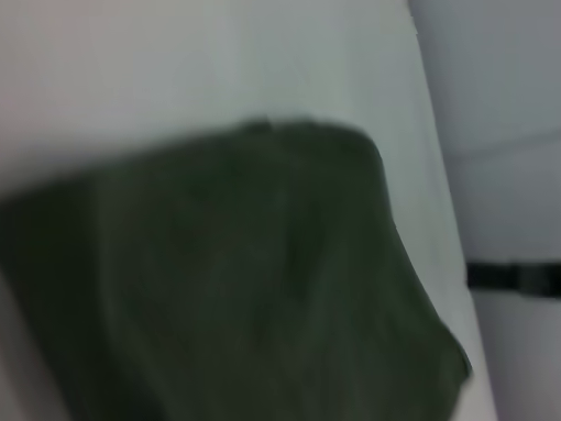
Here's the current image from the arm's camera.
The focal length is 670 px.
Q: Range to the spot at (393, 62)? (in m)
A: 0.703
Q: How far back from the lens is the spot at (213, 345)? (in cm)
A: 26.6
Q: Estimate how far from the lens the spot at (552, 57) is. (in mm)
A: 761
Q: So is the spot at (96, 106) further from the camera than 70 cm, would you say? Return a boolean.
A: False
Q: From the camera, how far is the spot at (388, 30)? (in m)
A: 0.711
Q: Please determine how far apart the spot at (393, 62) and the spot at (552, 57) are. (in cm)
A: 19.5
